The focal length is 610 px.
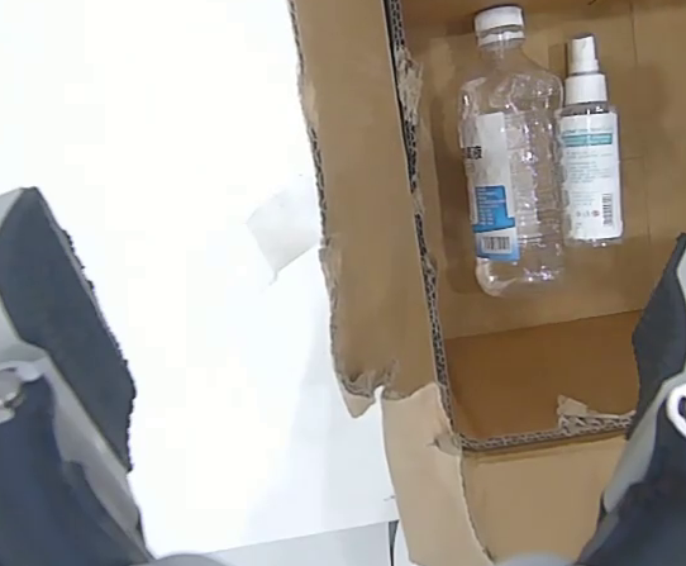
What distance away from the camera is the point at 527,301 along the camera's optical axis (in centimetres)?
44.0

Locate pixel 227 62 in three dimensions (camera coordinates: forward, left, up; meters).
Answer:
(0.411, 0.081, 0.153)

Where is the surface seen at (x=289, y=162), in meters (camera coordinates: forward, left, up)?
(0.424, 0.038, 0.085)

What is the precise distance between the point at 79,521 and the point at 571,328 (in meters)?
0.40

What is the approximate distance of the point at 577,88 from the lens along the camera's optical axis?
37.9 cm

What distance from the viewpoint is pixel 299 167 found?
0.42 meters

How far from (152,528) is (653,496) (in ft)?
1.53

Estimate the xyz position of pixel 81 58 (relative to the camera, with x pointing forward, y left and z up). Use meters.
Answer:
(0.412, 0.183, 0.156)

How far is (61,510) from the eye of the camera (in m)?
0.08

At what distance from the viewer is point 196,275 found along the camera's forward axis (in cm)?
44.1

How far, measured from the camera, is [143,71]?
413mm

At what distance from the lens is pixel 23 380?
0.09m

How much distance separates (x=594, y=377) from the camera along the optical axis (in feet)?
1.15

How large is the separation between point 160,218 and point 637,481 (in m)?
0.39

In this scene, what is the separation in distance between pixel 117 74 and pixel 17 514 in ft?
1.30

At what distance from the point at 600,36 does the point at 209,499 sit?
44.2cm

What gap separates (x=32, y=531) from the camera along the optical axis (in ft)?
0.25

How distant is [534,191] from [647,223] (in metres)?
0.11
